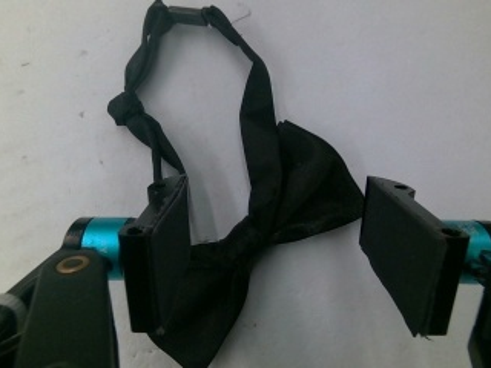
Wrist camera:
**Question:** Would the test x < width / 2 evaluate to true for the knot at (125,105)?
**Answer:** Yes.

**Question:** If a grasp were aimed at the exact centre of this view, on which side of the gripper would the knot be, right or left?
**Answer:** Left.

